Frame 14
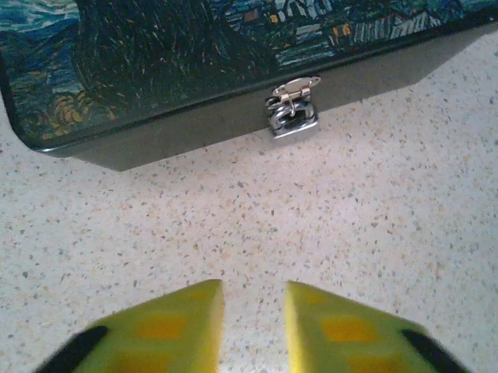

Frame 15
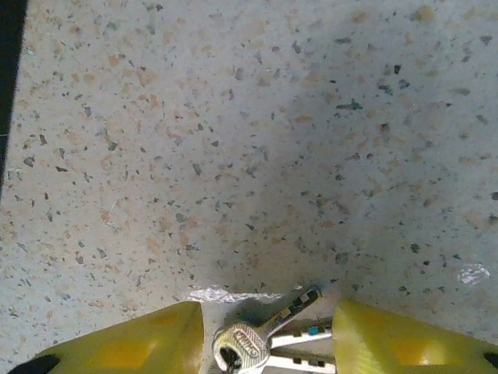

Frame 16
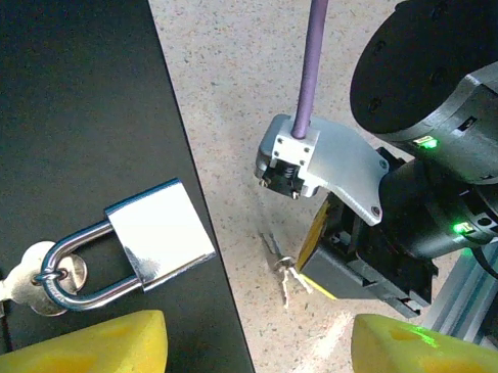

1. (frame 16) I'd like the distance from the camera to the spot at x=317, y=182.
Roughly 0.215 m
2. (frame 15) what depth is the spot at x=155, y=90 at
Roughly 0.091 m
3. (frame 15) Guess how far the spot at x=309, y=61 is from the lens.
Roughly 0.078 m
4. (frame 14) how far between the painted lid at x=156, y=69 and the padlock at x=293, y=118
Roughly 0.082 m
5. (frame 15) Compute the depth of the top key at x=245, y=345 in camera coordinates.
Roughly 0.098 m
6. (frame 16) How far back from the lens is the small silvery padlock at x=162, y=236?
Roughly 0.126 m
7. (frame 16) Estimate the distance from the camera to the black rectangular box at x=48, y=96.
Roughly 0.141 m
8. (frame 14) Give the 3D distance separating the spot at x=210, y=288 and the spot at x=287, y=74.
Roughly 0.092 m
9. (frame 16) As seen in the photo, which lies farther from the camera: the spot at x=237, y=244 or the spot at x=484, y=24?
The spot at x=237, y=244
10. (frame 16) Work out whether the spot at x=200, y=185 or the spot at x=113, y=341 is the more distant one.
The spot at x=200, y=185
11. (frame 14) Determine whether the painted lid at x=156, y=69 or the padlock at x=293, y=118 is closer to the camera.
The painted lid
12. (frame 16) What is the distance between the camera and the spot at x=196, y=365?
Roughly 0.133 m
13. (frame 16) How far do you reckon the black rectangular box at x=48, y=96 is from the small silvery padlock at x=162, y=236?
Roughly 0.067 m
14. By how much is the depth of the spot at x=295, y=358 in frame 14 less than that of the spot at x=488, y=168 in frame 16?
0.076 m
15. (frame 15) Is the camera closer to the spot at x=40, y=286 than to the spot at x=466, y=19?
No
